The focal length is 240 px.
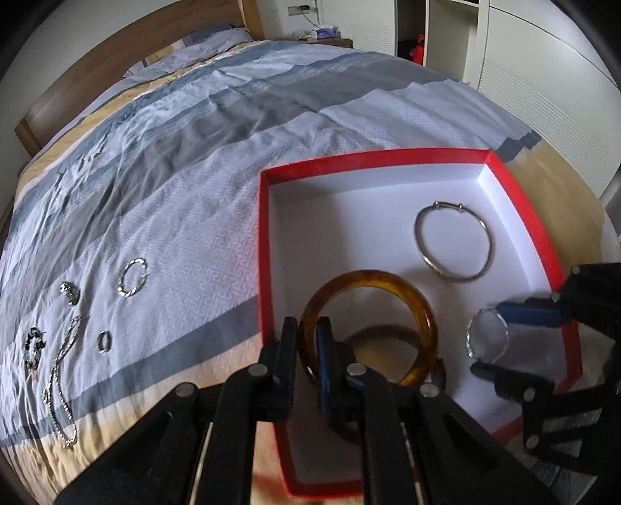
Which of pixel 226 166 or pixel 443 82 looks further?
pixel 443 82

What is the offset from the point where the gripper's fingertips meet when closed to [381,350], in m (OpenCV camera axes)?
(0.043, 0.017, -0.003)

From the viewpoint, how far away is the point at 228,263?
0.17 metres

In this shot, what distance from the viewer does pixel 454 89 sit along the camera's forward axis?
273mm

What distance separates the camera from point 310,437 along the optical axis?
10.8 centimetres

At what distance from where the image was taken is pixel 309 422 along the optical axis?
4.43 inches

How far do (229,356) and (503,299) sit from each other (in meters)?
0.20

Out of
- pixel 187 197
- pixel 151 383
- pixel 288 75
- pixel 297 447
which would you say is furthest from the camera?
pixel 288 75

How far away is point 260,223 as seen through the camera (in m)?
0.14

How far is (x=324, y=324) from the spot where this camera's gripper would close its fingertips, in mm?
23

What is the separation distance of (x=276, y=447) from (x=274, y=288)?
3.40 inches

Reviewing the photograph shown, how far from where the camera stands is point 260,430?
4.45 inches

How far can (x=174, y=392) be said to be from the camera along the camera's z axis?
0.202 feet

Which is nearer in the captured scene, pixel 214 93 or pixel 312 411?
pixel 312 411

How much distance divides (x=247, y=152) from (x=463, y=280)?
231mm

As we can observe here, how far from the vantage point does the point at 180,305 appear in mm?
157

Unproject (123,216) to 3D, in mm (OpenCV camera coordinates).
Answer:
(-220, -54, 219)

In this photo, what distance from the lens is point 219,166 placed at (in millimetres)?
222

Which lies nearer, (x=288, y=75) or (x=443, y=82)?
(x=443, y=82)

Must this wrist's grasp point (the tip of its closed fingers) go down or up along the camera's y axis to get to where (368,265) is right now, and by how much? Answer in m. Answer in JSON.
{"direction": "up", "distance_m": 0.032}

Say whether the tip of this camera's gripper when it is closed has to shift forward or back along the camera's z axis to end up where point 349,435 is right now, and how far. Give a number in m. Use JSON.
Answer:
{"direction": "back", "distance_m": 0.024}

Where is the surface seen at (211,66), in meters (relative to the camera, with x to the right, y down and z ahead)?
(-0.355, -0.723, 0.609)

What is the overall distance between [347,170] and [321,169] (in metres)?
0.02

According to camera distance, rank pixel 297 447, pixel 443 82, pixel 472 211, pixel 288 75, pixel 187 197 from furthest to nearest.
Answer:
pixel 288 75 > pixel 443 82 > pixel 187 197 > pixel 472 211 > pixel 297 447

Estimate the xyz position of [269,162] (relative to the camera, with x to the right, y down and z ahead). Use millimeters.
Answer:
(-36, -95, 213)

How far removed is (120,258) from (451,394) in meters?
0.30

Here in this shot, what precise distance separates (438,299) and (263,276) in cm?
11.2
